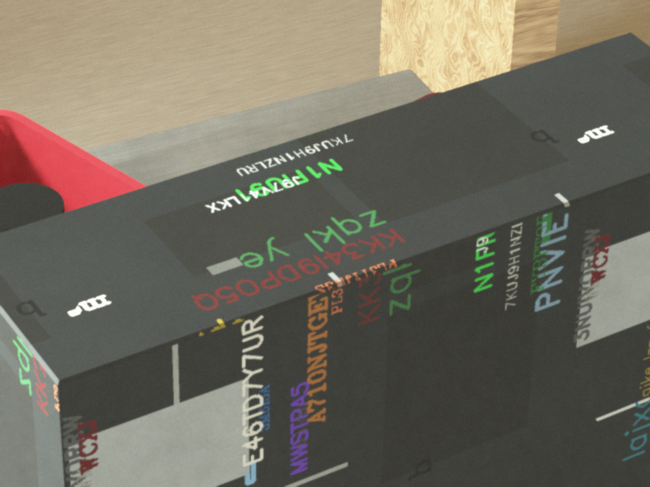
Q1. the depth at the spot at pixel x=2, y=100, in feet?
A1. 9.0

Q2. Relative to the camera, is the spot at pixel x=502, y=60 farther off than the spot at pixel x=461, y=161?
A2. Yes.

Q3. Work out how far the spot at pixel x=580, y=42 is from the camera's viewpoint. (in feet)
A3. 9.4

